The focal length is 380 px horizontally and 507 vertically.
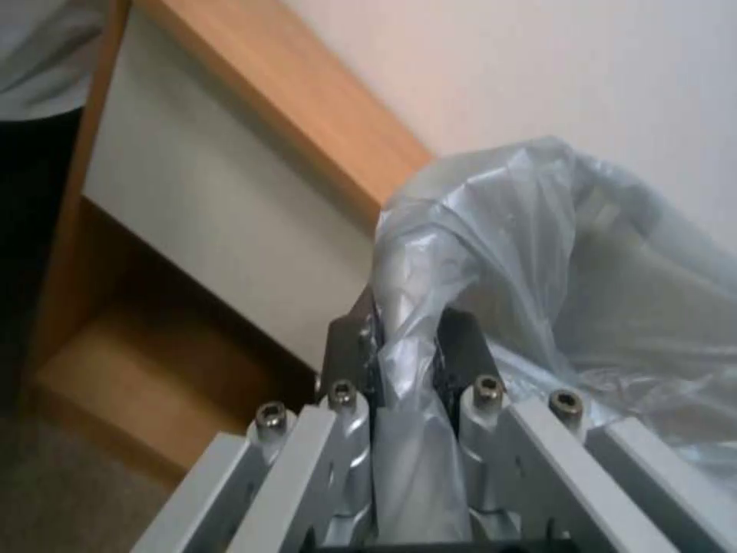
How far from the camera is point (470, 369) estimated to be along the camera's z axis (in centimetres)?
11.0

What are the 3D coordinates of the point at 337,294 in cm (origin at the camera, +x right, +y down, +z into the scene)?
(-3.0, 0.9, 36.9)

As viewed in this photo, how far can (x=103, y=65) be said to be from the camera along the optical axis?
11.65 inches

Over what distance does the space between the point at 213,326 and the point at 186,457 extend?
0.19 metres

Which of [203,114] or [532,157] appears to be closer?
[532,157]

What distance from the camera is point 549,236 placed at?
165mm

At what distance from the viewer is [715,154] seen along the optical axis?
607mm

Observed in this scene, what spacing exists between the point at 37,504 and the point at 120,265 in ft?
0.77

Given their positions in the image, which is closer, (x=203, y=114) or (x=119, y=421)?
(x=203, y=114)

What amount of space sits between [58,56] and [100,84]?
99mm

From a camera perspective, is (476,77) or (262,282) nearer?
(262,282)

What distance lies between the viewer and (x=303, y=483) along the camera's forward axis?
0.07 metres

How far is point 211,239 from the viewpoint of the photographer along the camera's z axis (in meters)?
0.35

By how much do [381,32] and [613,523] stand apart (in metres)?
0.60

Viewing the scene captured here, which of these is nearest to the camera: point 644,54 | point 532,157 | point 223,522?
point 223,522

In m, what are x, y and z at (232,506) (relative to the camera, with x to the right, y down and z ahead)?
(-0.029, 0.036, 0.080)

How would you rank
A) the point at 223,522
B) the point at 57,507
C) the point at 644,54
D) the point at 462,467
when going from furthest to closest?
the point at 644,54, the point at 57,507, the point at 462,467, the point at 223,522

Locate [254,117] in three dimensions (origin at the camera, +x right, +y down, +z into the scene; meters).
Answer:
(-0.094, -0.101, 0.307)

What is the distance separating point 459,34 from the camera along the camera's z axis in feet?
1.86

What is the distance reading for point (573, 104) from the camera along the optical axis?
59.9 cm

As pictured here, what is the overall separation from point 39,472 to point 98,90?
38.1 cm

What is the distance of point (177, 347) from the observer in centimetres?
57.5

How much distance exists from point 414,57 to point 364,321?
1.752ft
